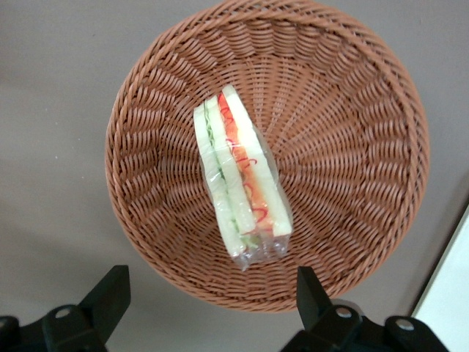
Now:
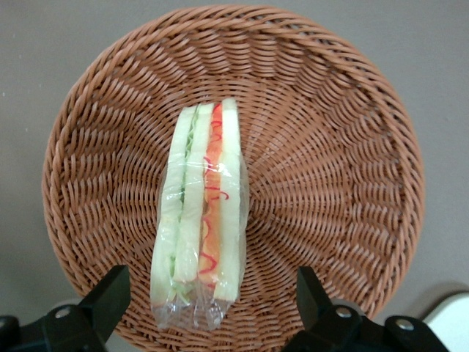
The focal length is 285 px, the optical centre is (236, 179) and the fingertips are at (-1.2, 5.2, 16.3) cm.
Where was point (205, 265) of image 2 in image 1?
[259, 216]
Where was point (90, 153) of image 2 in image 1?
[138, 174]
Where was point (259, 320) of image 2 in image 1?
[322, 255]
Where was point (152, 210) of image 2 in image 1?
[202, 200]
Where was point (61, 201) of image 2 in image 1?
[133, 218]
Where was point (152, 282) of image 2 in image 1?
[226, 243]
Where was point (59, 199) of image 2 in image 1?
[131, 217]
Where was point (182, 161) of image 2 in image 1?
[211, 149]
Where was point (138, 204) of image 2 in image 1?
[188, 200]
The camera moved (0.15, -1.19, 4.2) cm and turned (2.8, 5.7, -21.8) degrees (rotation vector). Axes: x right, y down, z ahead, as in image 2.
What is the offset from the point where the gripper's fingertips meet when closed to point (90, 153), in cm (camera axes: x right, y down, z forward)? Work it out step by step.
Match in image 1: (138, 174)
Lens distortion: small
With the camera's turn undone = (138, 174) rotated by (-2.8, -5.7, 21.8) degrees = (113, 145)
Shift in x = 113 − 90 = 23 px
Pixels from centre = 113 − 236 = -123 px
Depth = (focal length × move right − pixels from centre × move ahead) / shift = (285 × 0.15 − (-123) × 4.2) / 23 = (42.75 − (-516.6)) / 23 = 559.35 / 23 = 24.3 cm
Right of the camera = (x − centre x) × depth / focal length = (90 − 236) × 24.3 / 285 = -12.4 cm
Down from the camera = (y − centre y) × depth / focal length = (153 − 179) × 24.3 / 285 = -2.2 cm
From the fingertips = (right, down, depth) − fingertips = (-12.4, -2.2, 24.3) − (-1.2, 5.2, 16.3) = (-11.2, -7.4, 8.0) cm
Between the fingers? no
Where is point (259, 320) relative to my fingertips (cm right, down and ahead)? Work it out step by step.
Match in image 1: (322, 255)
Lens distortion: small
With the camera's turn undone = (322, 255) rotated by (-2.8, -5.7, 21.8) degrees = (257, 289)
Shift in y = 289 − 320 = -31 px
Pixels from centre = 289 − 179 = 110 px
Depth = (focal length × move down − pixels from centre × move ahead) / shift = (285 × (-1.19) − 110 × 4.2) / (-31) = (-339.15 − 462) / (-31) = -801.15 / (-31) = 25.8 cm
Right of the camera = (x − centre x) × depth / focal length = (259 − 236) × 25.8 / 285 = 2.1 cm
Down from the camera = (y − centre y) × depth / focal length = (320 − 179) × 25.8 / 285 = 12.8 cm
From the fingertips = (right, down, depth) − fingertips = (2.1, 12.8, 25.8) − (-1.2, 5.2, 16.3) = (3.3, 7.6, 9.5) cm
Between the fingers? no
